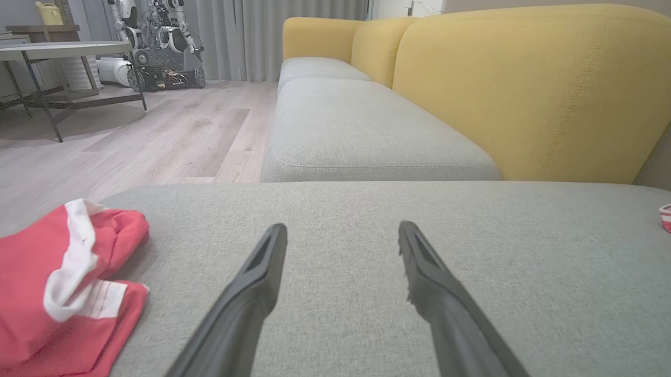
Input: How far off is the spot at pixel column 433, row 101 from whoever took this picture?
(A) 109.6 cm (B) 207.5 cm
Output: (A) 109.6 cm
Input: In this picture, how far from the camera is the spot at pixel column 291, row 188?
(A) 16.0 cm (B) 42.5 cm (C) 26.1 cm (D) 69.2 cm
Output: (B) 42.5 cm
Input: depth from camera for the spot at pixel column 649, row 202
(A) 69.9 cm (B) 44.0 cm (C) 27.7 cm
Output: (B) 44.0 cm
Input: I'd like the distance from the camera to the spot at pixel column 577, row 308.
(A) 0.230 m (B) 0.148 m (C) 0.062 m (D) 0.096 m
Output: (A) 0.230 m
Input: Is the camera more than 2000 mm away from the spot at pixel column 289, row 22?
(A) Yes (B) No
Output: (A) Yes
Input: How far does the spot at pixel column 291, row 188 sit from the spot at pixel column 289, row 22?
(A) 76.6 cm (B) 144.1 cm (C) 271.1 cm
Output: (C) 271.1 cm
